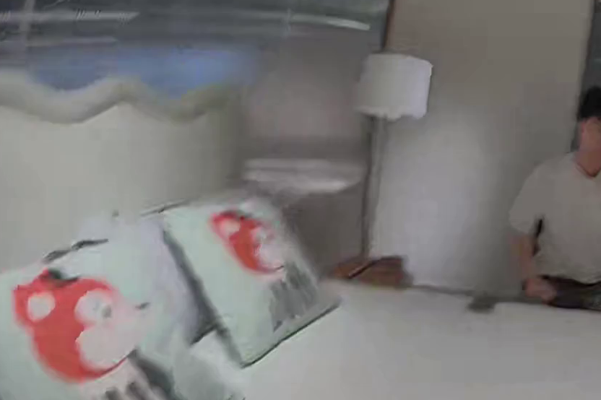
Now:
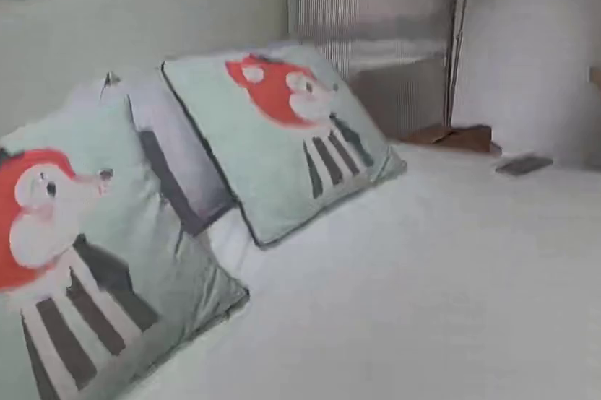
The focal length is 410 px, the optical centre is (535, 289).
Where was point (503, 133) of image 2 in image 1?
[415, 264]
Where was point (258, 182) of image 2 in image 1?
[236, 316]
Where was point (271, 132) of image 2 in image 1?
[243, 276]
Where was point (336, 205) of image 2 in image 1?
[291, 336]
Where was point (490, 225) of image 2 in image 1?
[408, 349]
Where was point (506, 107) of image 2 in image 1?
[417, 238]
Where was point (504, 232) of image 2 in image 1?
[419, 354]
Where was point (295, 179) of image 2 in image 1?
[262, 314]
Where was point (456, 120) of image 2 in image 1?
[374, 250]
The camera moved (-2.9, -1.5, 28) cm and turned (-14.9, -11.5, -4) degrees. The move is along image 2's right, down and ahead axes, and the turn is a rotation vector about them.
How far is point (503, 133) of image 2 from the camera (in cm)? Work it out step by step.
Same point in image 1: (415, 264)
Lens distortion: too large to triangulate
Depth ≈ 238.0 cm
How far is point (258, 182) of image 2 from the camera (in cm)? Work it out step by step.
Same point in image 1: (236, 316)
Lens distortion: too large to triangulate
Depth ≈ 54.9 cm
